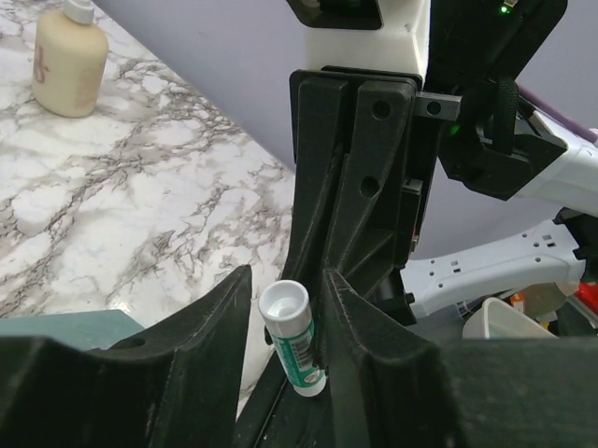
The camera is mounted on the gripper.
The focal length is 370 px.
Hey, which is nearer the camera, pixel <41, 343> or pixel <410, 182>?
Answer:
pixel <41, 343>
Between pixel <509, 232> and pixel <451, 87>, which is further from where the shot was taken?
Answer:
pixel <509, 232>
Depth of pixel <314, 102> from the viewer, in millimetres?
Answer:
164
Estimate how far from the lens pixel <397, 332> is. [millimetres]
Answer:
80
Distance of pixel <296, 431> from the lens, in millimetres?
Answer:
440
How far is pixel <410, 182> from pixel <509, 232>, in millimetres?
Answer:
631
